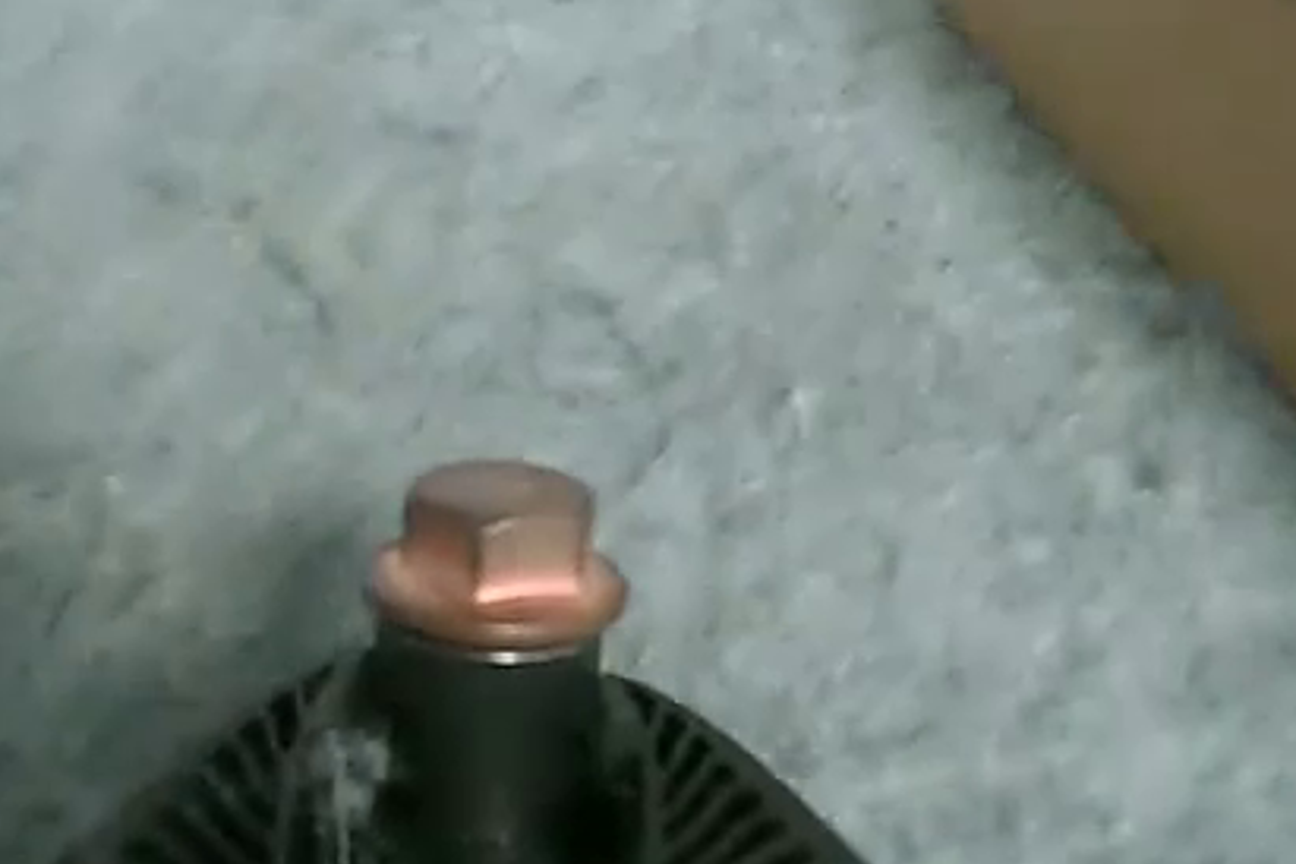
Q1. The black cylindrical sleeve is how far from the camera?
[A] 107 mm
[B] 67 mm
A1. A

Q2. Is the copper hex-head bolt's width under 28 mm?
[A] Yes
[B] No
A2. A

